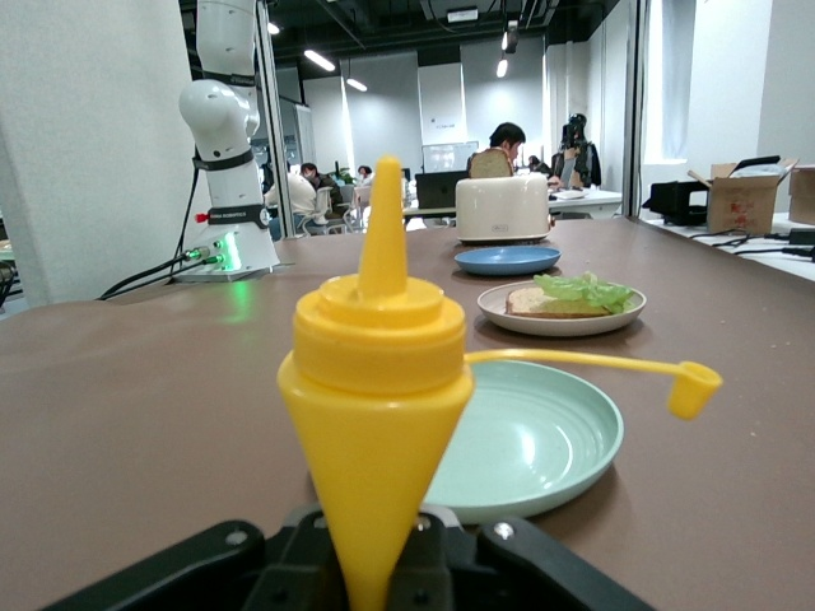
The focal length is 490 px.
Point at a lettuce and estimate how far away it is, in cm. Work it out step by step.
Location: (587, 287)
Edge pixels: (538, 276), (626, 299)
Size in pixels = sqrt((626 - 538)**2 + (299 - 276)**2) = 91 px
True size ~ 10.0 cm
Depth = focal length * true size / size in pixels = 490 * 10.0 / 91 = 53.8 cm
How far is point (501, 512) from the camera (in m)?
0.241
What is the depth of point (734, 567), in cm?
22.3
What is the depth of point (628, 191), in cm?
157.1
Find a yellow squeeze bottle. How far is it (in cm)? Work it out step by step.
Location: (375, 381)
Edge pixels: (292, 351), (458, 419)
Size in pixels = sqrt((458 - 292)**2 + (419 - 351)**2) = 179 px
True size ~ 3.7 cm
Depth = focal length * true size / size in pixels = 490 * 3.7 / 179 = 10.1 cm
